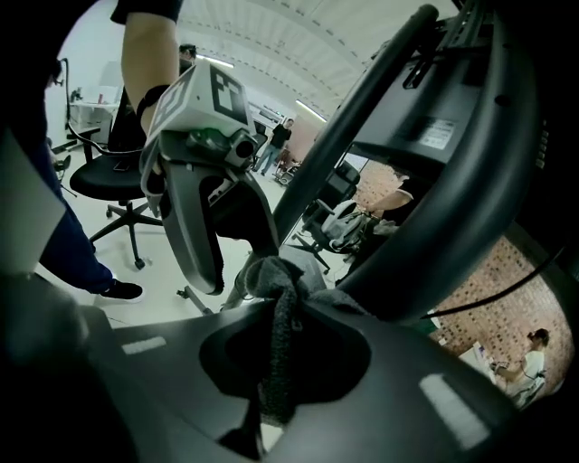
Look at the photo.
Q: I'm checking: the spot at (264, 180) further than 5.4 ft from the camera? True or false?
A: true
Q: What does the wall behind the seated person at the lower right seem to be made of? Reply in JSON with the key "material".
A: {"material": "brick"}
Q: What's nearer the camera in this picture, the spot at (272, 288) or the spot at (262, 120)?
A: the spot at (272, 288)
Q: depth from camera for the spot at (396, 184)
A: around 7.5 ft
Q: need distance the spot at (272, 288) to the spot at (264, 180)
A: around 12.5 ft
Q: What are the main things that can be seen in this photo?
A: The photo shows a handheld device with a black and white marker, a knotted dark cloth, thick black bars of a machine, office chairs, a brick wall and several people.
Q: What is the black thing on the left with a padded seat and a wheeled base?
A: It is an office chair.
